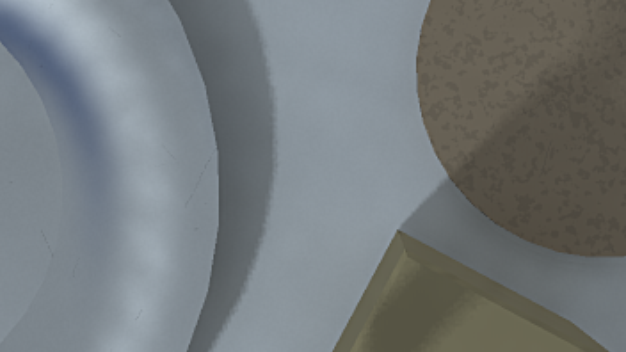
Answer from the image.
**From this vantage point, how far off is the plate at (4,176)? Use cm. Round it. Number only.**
20

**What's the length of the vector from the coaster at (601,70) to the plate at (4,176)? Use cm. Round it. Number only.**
14

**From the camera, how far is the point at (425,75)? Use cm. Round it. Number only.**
19

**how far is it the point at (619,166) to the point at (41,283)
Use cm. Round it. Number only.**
14

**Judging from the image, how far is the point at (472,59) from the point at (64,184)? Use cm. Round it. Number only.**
10

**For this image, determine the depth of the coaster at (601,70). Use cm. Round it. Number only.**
19

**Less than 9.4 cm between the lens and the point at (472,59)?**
Nope.

